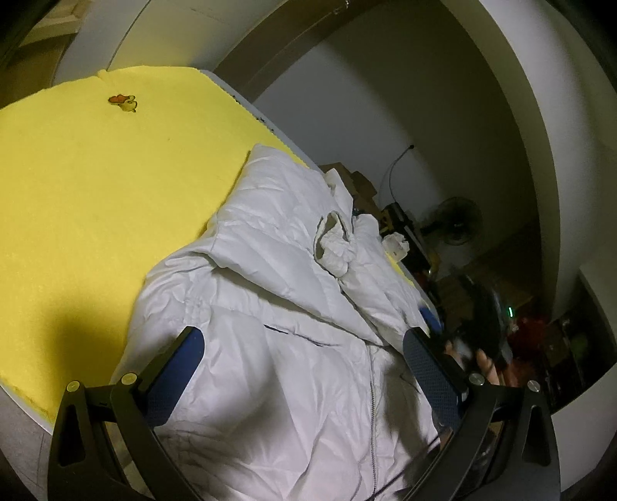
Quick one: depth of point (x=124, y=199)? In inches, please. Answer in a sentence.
From the lens, point (x=124, y=199) is about 7.5 in away.
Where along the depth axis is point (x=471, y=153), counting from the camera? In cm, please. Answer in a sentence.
In this image, the depth of point (x=471, y=153) is roughly 154.2 cm.
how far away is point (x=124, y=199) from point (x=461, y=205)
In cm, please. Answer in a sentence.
distance from point (x=461, y=205) to point (x=124, y=199) is roughly 209.0 cm
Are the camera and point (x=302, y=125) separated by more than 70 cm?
Yes.
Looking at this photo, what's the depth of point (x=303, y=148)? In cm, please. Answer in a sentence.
In this image, the depth of point (x=303, y=148) is roughly 179.8 cm.
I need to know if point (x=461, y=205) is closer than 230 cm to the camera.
Yes.
